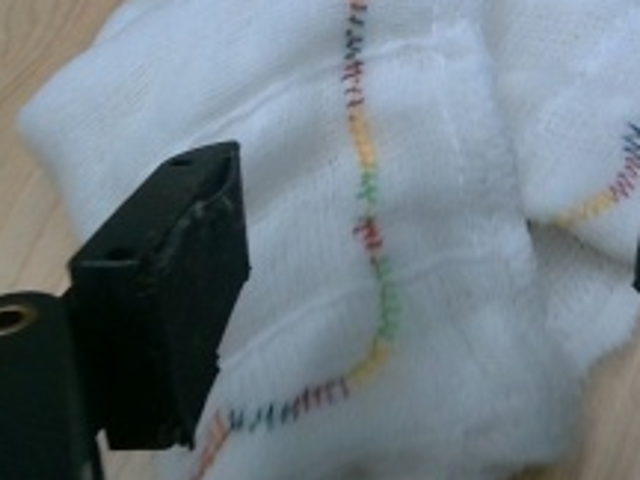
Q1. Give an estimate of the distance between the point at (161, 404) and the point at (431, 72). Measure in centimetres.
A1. 9.0 cm

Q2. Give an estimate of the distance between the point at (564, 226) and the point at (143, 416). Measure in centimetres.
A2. 9.8 cm

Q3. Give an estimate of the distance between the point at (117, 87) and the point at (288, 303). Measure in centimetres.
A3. 6.4 cm

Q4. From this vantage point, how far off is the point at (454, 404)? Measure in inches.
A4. 5.0 in

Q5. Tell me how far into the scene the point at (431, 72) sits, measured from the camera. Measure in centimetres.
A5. 13.5 cm

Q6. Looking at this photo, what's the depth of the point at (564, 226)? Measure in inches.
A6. 5.4 in

